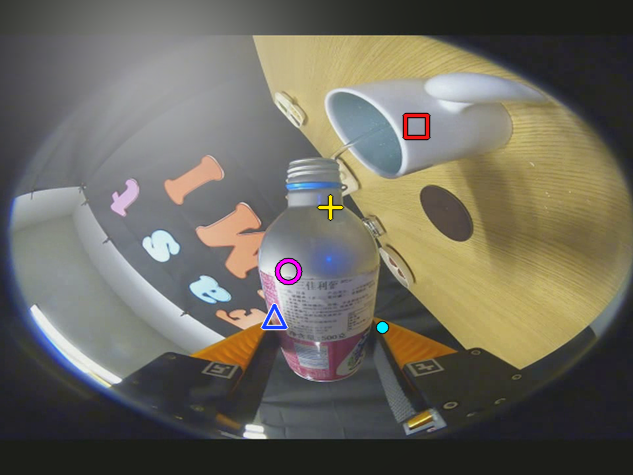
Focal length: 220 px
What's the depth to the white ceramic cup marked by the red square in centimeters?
6.4
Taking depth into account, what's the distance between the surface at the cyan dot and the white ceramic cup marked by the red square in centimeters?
12.6
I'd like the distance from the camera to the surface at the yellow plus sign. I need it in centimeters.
10.2
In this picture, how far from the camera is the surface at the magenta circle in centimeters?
9.0
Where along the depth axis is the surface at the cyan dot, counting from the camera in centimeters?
12.0
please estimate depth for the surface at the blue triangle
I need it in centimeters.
10.8
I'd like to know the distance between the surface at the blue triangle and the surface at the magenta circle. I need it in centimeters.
3.9
